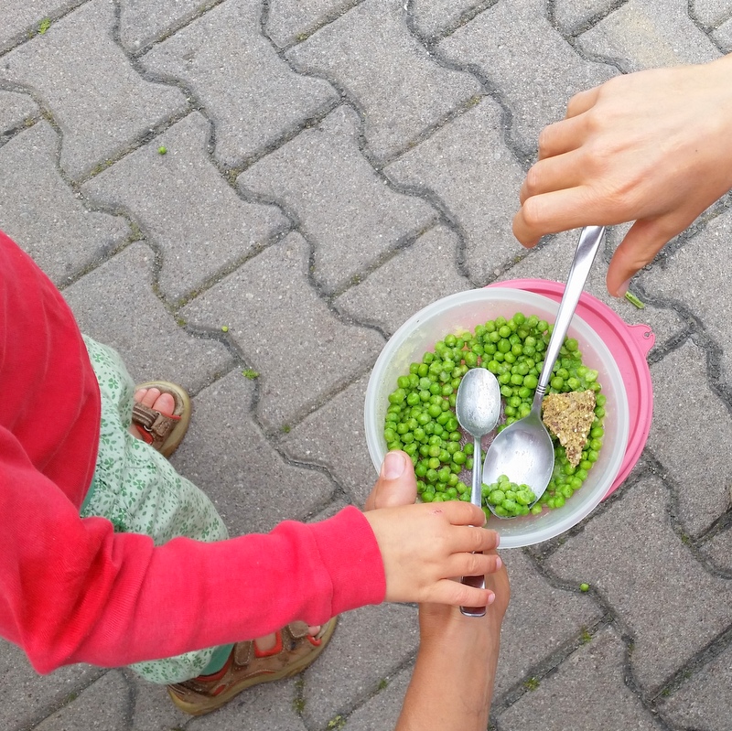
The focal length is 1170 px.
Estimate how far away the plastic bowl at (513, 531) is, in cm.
71.7
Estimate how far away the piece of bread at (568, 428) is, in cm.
69.2
